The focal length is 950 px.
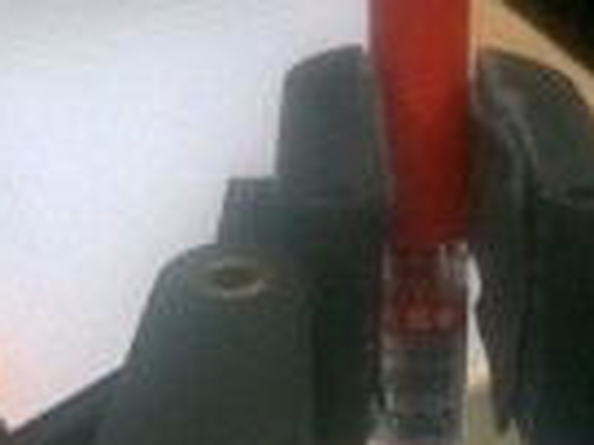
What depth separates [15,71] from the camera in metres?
0.437

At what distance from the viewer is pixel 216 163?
1.343 ft

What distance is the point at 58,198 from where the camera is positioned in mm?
380

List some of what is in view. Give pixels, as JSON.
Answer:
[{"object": "red pen", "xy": [417, 80]}]

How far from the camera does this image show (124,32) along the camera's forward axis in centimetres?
47.7

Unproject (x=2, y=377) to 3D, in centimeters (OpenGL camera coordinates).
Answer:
(-9.3, -4.8, -31.5)

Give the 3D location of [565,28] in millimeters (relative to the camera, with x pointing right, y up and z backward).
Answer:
(426, 308, -1462)

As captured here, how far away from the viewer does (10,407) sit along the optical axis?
1.007 feet

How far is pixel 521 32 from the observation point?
1.918ft

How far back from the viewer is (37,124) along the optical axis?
411 millimetres

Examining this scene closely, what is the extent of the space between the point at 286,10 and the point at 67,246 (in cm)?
21.6

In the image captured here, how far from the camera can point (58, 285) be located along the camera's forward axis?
347 millimetres
